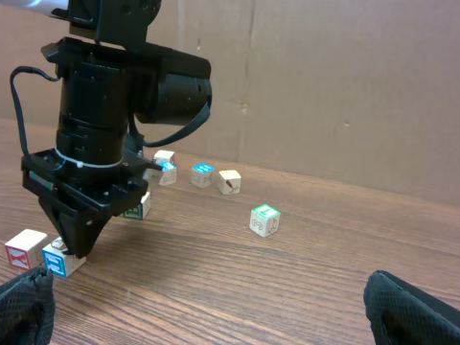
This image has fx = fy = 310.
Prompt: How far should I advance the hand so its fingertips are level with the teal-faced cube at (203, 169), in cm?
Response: 41.7

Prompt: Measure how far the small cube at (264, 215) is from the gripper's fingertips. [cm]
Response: 33.1

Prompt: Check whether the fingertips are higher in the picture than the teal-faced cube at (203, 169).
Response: no

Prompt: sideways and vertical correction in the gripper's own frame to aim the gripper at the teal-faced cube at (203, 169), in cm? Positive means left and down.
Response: 2.5, 14.8

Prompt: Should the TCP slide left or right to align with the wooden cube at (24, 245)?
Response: left

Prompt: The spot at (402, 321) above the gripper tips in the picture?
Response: no

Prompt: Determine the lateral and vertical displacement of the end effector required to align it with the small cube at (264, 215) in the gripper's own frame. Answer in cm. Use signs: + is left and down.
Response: -6.3, 15.6

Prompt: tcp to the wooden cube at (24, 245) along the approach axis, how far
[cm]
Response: 19.6

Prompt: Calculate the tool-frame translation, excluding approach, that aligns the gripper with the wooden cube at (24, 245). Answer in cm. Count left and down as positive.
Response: 20.9, 14.0

